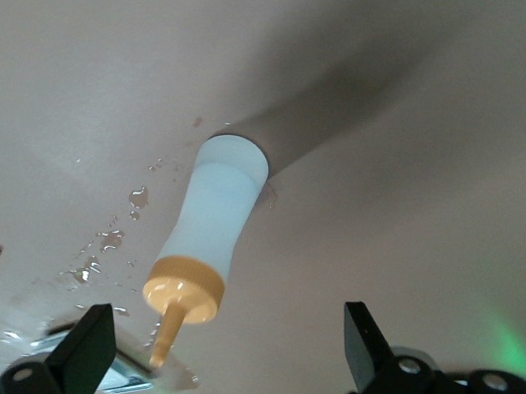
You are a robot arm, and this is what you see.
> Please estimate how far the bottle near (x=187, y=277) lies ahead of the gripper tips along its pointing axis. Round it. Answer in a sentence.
The along-axis distance from the fingertips to the bottle works out to 0.08 m.
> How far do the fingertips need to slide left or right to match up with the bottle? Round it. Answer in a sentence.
Relative to the jaws, the side-to-side position of the bottle is 0.03 m left.
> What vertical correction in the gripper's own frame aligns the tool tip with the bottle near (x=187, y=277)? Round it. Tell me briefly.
It's 0.02 m down.
